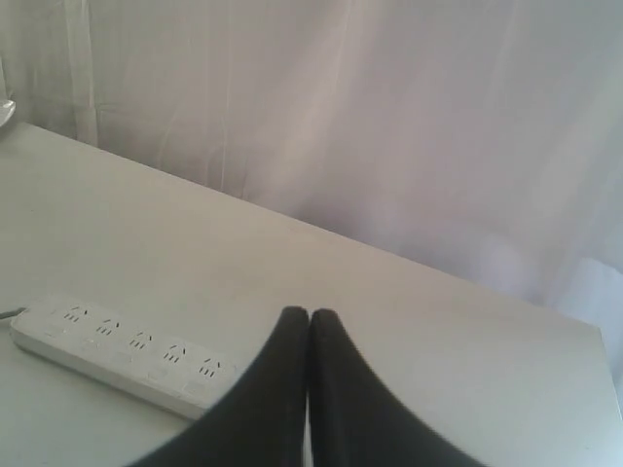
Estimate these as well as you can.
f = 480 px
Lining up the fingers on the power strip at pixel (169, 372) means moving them one hundred thirty-two millimetres left and two hundred thirty-one millimetres down.
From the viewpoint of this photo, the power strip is four hundred sixty-three millimetres away.
